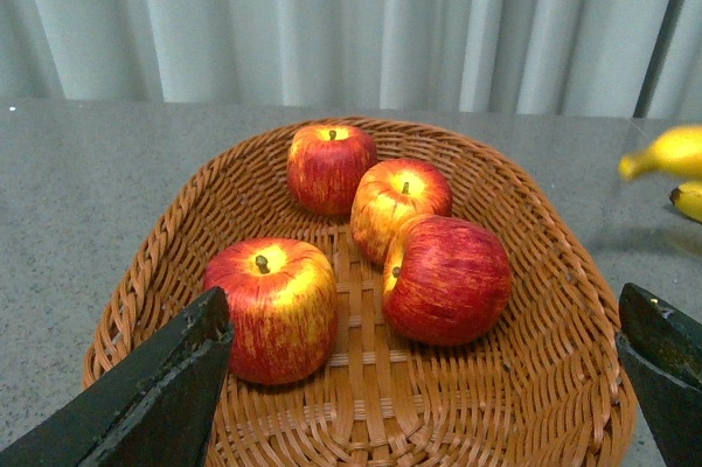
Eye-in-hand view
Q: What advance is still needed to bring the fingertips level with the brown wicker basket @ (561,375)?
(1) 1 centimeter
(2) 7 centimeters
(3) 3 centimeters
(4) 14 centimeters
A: 2
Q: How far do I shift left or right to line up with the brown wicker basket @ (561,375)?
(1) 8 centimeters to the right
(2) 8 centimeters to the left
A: 1
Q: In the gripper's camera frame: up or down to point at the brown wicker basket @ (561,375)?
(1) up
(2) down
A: 2
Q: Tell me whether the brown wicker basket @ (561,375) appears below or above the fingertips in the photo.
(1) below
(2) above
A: 1
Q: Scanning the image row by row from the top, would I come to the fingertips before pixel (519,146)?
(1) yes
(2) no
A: 2
